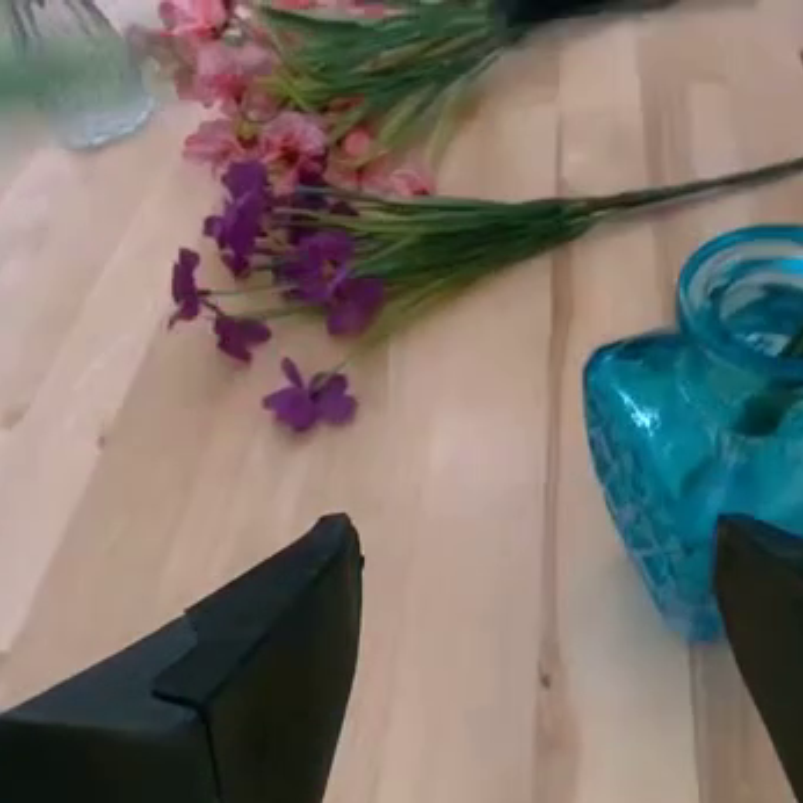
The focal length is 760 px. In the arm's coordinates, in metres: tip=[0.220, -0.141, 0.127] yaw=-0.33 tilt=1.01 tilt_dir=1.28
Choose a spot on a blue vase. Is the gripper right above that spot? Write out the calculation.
Blue vase: pixel (732, 430)
Where the gripper would land: (526, 781)
Gap right in the image ≈ 0.048 m
Gap up in the image ≈ 0.049 m
Image right, in the arm's axes = (cos(yaw), sin(yaw)) = (cos(-0.33), sin(-0.33)) = (0.946, -0.324)
Image up, in the arm's axes = (-sin(yaw), cos(yaw)) = (0.324, 0.946)
Move = gap right × image right + gap up × image up = 0.048 × (0.946, -0.324) + 0.049 × (0.324, 0.946) = (0.061, 0.031) m
Target = tip + move = (0.220, -0.141) + (0.061, 0.031) = (0.281, -0.110) m
Distance to move = √(0.061² + 0.031²) = 0.068 m
Lined up (within 0.02 m)? 0.068 ≥ 0.02, so no
